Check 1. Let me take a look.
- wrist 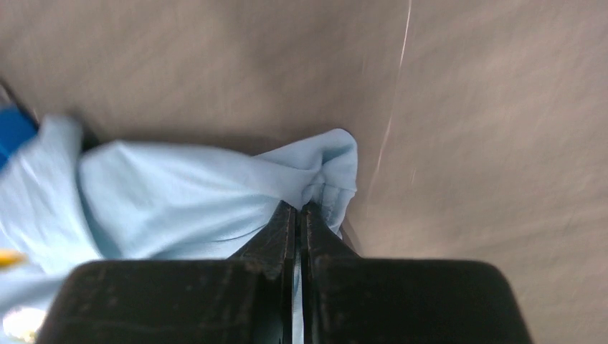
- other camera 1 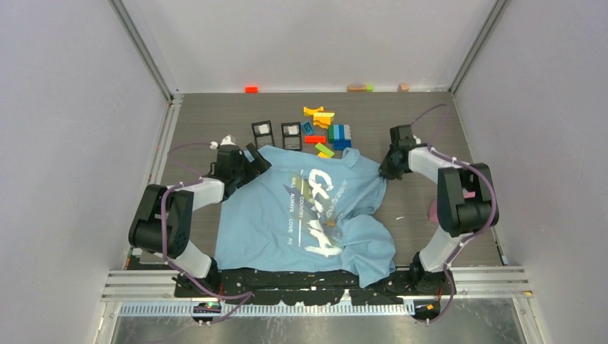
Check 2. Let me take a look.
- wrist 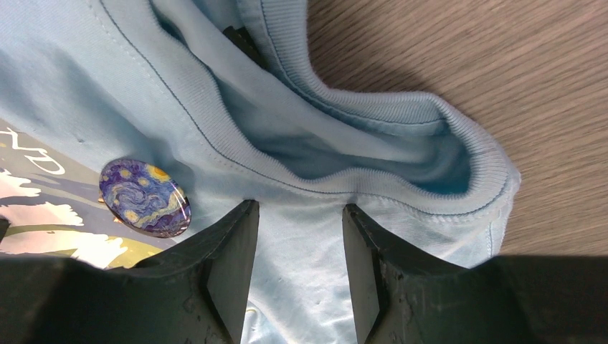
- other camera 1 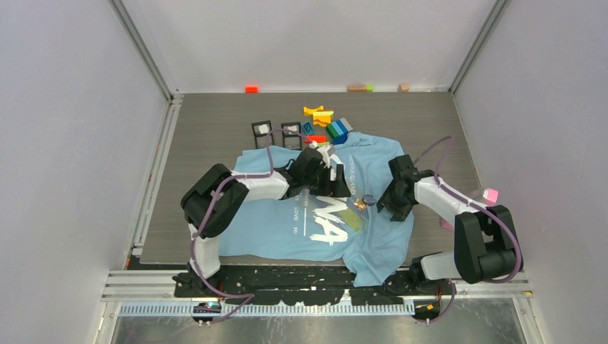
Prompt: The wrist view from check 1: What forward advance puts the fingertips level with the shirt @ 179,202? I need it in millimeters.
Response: 5 mm

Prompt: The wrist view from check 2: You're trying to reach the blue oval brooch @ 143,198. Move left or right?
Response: left

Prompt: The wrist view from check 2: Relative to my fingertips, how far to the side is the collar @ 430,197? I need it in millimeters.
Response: 52 mm right

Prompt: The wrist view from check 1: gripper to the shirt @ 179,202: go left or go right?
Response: left

